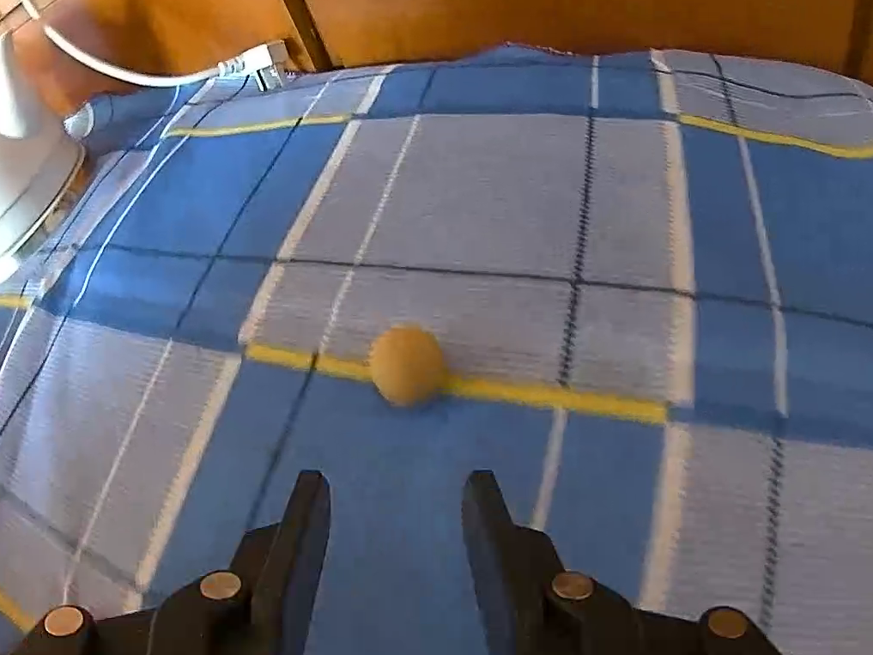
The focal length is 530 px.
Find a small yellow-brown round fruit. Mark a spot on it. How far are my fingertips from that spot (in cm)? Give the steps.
Where the fingertips would meet: pixel (399, 489), depth ≈ 12.9 cm
Small yellow-brown round fruit: pixel (408, 370), depth ≈ 17.5 cm
Forward = object depth − fingertip depth = 17.5 − 12.9 = 4.6 cm
Right of the fingertips ≈ 0.3 cm
Down from the fingertips ≈ -2.8 cm
Distance = √(forward² + right² + down²) = √(4.6² + 0.3² + (-2.8)²) = 5.4 cm
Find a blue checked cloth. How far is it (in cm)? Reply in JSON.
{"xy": [766, 328], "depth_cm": 15.6}
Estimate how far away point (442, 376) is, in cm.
18.3
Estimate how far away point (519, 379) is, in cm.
17.6
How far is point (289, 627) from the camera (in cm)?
7.2
